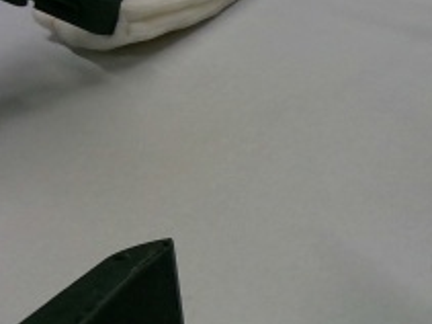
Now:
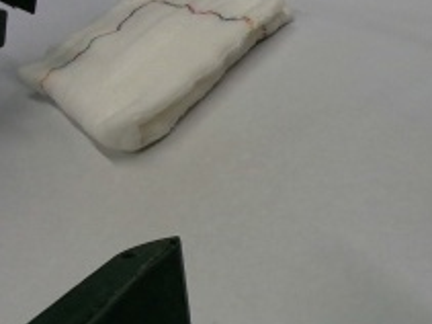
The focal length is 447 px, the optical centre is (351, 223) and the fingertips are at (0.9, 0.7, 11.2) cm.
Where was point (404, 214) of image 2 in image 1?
[381, 196]
